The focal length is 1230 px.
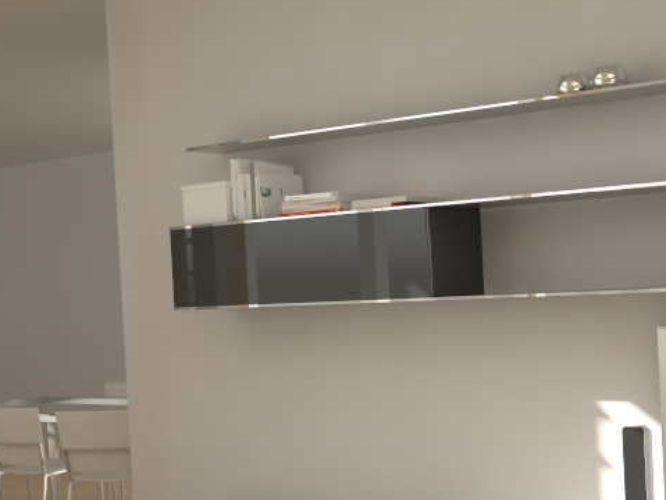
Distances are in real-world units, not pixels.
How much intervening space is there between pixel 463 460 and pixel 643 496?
766mm

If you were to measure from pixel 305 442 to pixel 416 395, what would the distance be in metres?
0.57

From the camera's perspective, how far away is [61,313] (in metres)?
11.8

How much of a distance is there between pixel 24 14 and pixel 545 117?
2818 millimetres

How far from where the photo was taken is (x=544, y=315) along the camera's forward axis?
3.99 metres

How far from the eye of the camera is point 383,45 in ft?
14.5

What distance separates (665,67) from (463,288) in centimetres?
96

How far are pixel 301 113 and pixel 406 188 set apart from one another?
573 millimetres

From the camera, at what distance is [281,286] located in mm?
4342

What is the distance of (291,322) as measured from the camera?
472 centimetres

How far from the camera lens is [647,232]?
3.75 meters

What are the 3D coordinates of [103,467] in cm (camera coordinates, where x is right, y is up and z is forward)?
(-122, -117, 672)

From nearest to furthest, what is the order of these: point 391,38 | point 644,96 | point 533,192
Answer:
1. point 644,96
2. point 533,192
3. point 391,38

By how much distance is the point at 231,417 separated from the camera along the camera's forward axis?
16.2 ft

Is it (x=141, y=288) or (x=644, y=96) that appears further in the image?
(x=141, y=288)

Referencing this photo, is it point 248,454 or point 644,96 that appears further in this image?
point 248,454

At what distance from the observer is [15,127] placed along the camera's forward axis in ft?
31.1

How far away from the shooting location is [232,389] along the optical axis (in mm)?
4930

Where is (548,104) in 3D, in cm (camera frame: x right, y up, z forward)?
(68, 46, 386)

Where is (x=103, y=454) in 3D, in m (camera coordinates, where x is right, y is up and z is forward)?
(-1.22, -1.10, 6.71)

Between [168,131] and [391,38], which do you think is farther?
[168,131]

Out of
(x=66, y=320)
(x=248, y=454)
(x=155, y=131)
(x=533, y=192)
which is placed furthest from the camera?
(x=66, y=320)

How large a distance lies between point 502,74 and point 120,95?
1.91m
